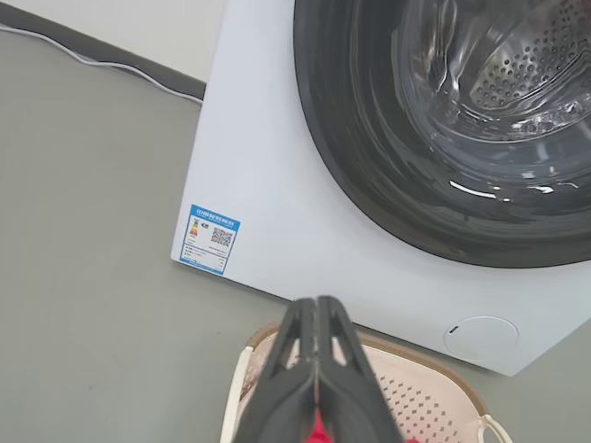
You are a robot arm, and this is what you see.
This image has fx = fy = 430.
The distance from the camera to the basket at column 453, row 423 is 54.0 centimetres.
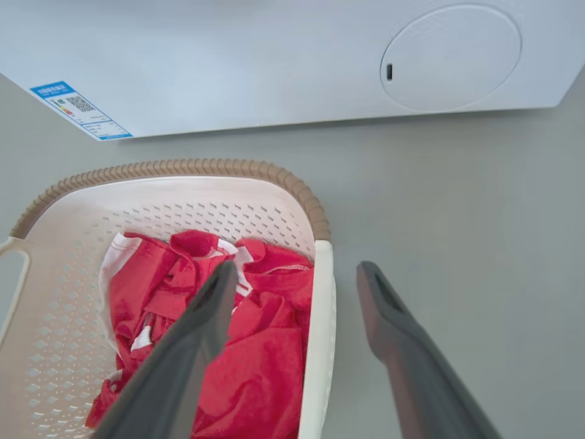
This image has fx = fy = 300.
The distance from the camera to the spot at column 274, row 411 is 22.9 centimetres.
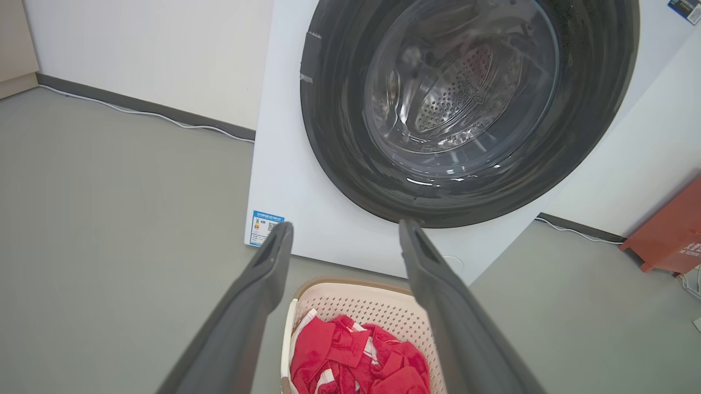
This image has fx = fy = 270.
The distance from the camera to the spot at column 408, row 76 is 48.4 centimetres.
